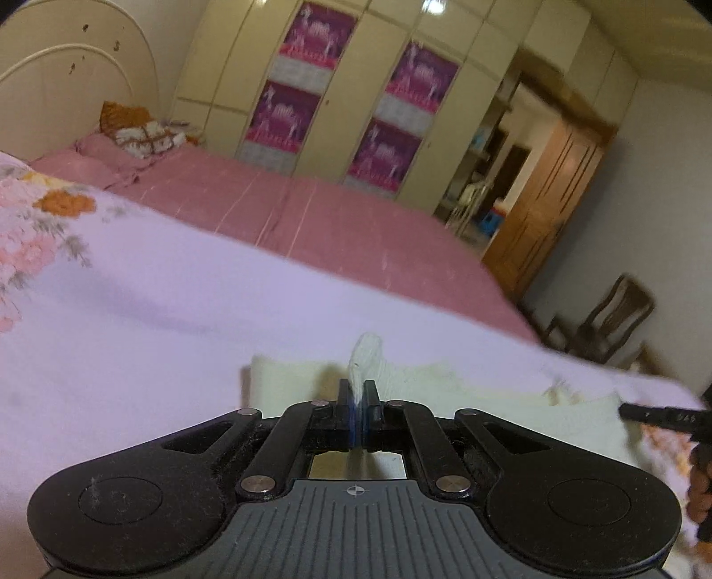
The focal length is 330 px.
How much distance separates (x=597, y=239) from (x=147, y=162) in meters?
3.238

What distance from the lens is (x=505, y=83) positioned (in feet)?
7.060

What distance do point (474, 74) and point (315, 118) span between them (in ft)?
4.011

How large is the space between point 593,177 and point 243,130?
2869 mm

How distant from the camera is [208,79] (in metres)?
1.710

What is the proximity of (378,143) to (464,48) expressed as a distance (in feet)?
3.313

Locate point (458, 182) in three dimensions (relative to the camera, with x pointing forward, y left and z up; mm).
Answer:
(2777, -932, 1128)

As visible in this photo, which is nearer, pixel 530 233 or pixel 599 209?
pixel 599 209

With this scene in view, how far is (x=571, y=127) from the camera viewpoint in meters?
2.445

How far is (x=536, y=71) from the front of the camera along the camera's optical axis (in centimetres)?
205.2

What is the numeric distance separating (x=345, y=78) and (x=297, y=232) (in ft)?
5.151

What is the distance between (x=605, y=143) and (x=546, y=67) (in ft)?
2.751

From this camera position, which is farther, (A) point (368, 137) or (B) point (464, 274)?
(A) point (368, 137)

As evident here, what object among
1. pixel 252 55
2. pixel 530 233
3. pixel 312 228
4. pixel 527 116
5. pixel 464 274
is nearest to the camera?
pixel 312 228

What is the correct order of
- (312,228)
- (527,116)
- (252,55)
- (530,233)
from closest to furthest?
(312,228)
(252,55)
(530,233)
(527,116)

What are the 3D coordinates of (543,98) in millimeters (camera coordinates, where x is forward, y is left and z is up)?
(2460, -1885, 2093)

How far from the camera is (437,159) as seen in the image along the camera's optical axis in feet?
7.534

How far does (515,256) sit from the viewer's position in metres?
3.090

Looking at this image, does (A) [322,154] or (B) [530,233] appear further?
(B) [530,233]

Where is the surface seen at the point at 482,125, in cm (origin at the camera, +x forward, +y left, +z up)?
(241.8, -109.4, 156.5)

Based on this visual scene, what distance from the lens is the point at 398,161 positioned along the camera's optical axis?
7.471 feet

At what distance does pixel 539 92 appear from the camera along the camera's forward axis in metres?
2.393

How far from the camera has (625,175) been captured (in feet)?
6.638
